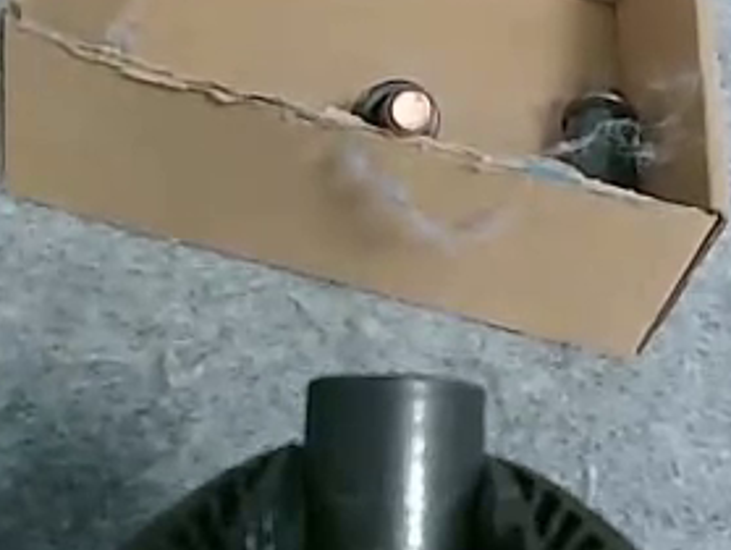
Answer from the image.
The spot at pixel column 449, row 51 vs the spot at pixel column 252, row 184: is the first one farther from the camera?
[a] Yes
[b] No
a
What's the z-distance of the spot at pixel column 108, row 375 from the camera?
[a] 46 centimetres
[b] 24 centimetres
b
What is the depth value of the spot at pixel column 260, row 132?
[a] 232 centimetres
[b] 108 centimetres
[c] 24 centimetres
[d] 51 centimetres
c
